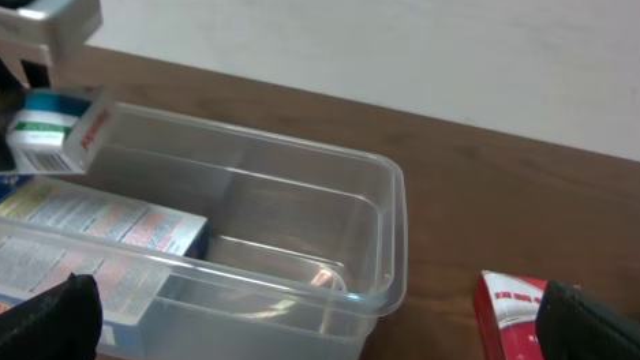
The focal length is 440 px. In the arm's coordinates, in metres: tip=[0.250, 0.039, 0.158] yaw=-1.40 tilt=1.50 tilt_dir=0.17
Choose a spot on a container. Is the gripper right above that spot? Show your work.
Container: pixel (259, 318)
Spot straight below the gripper: below the picture
Gap right in the picture ≈ -0.020 m
Gap up in the picture ≈ 0.085 m
Picture right, in the arm's axes = (cos(yaw), sin(yaw)) = (cos(-1.40), sin(-1.40)) = (0.170, -0.985)
Picture up, in the arm's axes = (-sin(yaw), cos(yaw)) = (0.985, 0.170)
Move = gap right · picture right + gap up · picture up = -0.020 · (0.170, -0.985) + 0.085 · (0.985, 0.170) = (0.080, 0.034) m
Goal = tip + move = (0.250, 0.039) + (0.080, 0.034) = (0.330, 0.073) m
Length of the move = √(0.080² + 0.034²) = 0.087 m
Lined up (within 0.02 m)? 0.087 ≥ 0.02, so no
